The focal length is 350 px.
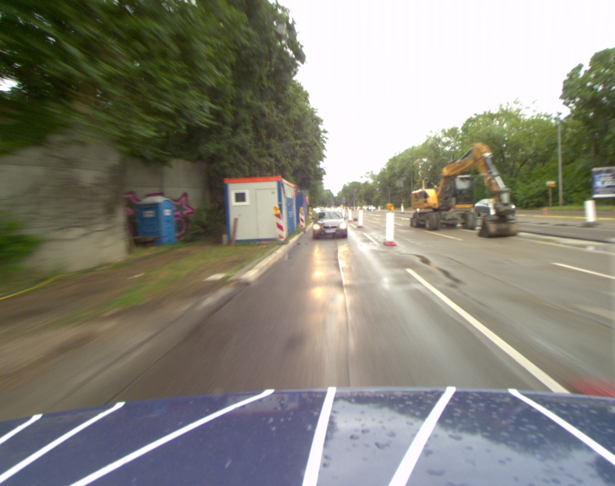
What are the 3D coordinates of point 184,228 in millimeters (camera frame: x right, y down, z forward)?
(-6200, -821, 18681)

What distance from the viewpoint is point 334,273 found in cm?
905

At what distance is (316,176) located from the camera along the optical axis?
196ft

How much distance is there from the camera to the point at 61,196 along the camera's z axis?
936 cm

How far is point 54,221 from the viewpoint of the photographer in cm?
928

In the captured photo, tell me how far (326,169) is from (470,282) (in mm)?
54362

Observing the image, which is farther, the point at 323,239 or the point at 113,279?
the point at 323,239

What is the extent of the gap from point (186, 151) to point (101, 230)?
9357mm

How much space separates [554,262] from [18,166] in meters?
13.4

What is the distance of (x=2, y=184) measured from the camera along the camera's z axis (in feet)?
28.0

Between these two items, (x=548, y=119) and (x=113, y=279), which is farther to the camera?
(x=548, y=119)

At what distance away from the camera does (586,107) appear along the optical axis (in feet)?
108

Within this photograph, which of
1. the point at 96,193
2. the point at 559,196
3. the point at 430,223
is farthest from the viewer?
the point at 559,196

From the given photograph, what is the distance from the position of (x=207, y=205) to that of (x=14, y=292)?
35.9ft

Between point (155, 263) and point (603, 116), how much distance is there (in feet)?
137

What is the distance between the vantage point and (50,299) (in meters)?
7.63

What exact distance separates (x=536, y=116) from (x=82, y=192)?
52225 mm

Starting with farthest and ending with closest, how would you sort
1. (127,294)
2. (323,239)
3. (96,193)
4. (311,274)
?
1. (323,239)
2. (96,193)
3. (311,274)
4. (127,294)

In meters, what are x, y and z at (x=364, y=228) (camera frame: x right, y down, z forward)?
(4.27, -1.13, 25.62)

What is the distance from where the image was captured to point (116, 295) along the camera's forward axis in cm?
784

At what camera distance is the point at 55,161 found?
920 centimetres

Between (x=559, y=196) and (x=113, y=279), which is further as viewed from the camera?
(x=559, y=196)

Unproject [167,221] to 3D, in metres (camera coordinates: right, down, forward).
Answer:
(-6.14, -1.01, 16.28)
